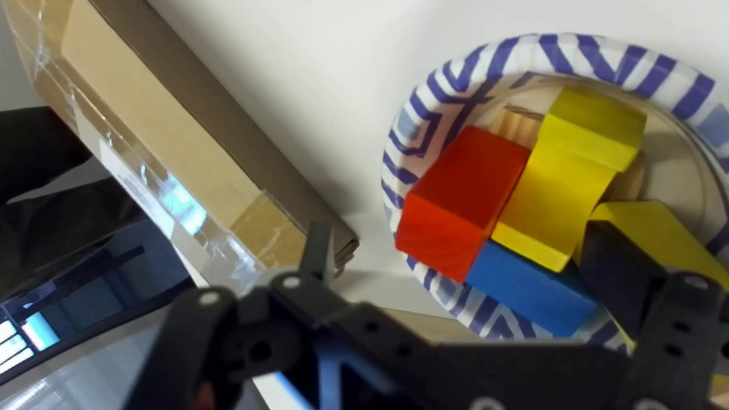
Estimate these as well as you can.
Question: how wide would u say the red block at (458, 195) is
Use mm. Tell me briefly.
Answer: From the image, the width of the red block at (458, 195) is estimated at 30 millimeters.

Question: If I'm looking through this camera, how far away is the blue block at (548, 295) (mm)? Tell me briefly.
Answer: Seen from the camera, the blue block at (548, 295) lies at a depth of 187 millimeters.

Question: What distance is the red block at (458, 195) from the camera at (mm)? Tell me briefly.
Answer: Measured from the camera, the red block at (458, 195) is 164 millimeters away.

